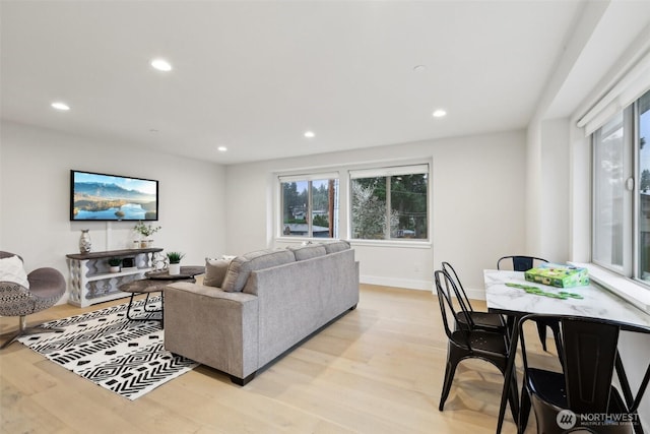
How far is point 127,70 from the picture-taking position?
2443 millimetres

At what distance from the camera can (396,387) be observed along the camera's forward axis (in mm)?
2088

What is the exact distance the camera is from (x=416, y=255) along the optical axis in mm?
4938

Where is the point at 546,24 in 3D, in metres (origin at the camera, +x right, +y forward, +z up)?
(1.41, 1.87, 1.22)

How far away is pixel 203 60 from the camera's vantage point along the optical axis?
2.29 m

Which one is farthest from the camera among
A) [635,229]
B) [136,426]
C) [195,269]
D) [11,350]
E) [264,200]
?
[264,200]

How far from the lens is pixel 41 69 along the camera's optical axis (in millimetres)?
2400

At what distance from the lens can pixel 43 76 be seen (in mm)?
2516

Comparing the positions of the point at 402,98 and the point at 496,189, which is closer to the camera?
the point at 402,98

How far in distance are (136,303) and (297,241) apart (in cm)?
298

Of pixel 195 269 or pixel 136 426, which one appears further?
pixel 195 269

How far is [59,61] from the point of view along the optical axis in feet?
7.52

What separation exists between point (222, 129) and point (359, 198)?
8.90 feet

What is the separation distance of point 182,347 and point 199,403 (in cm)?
61

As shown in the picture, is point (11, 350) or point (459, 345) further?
point (11, 350)

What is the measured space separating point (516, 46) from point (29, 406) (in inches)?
160

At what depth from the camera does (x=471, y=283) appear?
14.4 feet

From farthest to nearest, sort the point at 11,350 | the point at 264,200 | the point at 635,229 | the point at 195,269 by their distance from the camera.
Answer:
the point at 264,200 > the point at 195,269 > the point at 11,350 > the point at 635,229

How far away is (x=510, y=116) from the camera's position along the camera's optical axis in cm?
354

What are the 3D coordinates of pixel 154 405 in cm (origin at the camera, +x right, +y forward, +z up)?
(-109, 189, -121)

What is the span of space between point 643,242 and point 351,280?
8.37ft

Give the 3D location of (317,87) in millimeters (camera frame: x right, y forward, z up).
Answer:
(-72, 2773, 1217)

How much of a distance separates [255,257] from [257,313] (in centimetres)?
44
